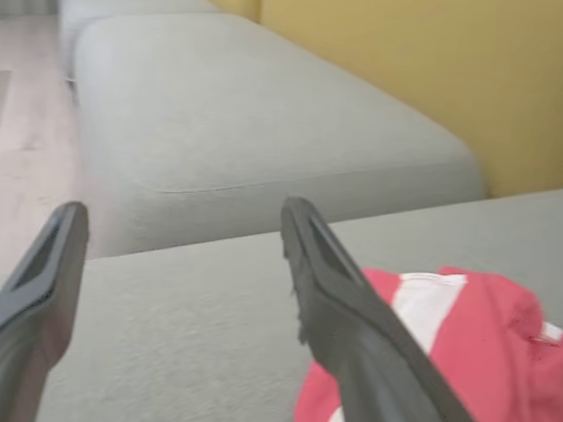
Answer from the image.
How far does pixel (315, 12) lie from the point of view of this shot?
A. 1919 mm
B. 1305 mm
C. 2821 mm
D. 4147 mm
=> B
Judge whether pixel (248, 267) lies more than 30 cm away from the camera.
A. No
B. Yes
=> B
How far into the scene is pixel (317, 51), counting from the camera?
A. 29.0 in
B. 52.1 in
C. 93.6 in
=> B
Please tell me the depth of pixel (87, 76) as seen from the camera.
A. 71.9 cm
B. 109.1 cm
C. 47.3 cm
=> B
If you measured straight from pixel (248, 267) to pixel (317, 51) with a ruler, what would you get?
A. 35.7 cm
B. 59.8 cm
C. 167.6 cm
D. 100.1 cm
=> D
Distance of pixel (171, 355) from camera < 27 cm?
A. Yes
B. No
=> B
